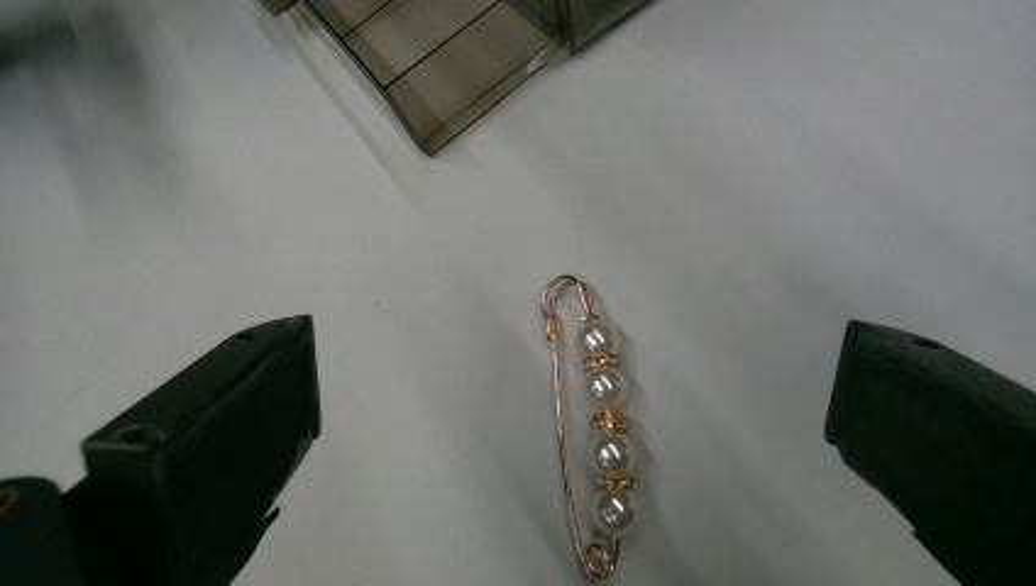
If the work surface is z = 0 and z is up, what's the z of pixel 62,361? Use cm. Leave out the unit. 0.0
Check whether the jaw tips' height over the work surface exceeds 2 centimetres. yes
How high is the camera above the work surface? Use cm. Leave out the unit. 13.9
